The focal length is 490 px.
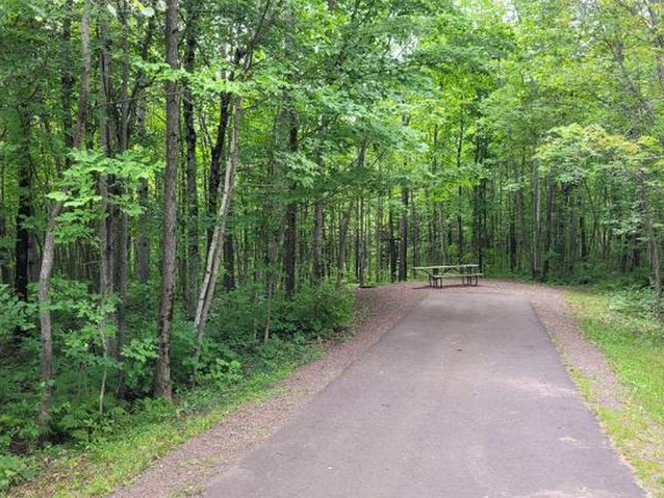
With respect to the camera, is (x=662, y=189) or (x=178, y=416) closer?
(x=178, y=416)

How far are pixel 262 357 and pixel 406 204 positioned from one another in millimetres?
15537

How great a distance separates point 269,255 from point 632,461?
745cm

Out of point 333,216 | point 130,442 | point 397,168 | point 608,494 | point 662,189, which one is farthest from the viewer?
point 333,216

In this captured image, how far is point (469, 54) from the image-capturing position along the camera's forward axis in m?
11.7

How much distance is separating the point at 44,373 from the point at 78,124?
126 inches

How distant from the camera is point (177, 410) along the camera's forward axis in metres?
6.86

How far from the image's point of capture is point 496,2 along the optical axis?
22.6 meters

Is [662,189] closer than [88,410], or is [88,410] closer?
[88,410]

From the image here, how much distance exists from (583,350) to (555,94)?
26.3 ft

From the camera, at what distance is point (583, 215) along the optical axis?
27.3 metres

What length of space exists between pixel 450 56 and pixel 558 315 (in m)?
7.08

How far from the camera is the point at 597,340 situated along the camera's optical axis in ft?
33.2

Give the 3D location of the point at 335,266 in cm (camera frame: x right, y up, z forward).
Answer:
(20, -102, 2807)

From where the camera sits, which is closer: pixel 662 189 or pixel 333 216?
pixel 662 189

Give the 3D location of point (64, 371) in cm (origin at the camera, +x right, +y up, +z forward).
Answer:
(-459, -211, 837)

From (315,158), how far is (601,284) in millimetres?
14740

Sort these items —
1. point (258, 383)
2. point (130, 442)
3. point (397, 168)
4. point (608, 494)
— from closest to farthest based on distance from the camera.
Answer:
point (608, 494) < point (130, 442) < point (258, 383) < point (397, 168)

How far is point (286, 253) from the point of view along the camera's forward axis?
44.2ft

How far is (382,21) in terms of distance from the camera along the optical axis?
10.9 m

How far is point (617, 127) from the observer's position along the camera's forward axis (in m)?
12.5

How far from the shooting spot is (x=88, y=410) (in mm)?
6735

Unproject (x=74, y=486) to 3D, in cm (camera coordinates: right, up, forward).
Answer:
(-257, -237, 485)
